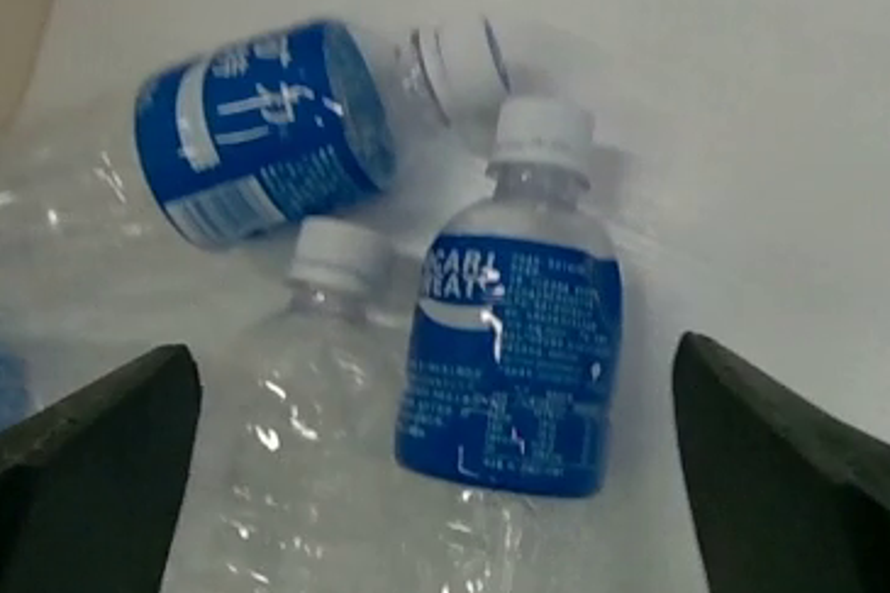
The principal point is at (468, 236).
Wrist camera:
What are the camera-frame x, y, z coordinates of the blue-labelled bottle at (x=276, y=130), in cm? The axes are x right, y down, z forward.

-5.8, -3.2, 29.3

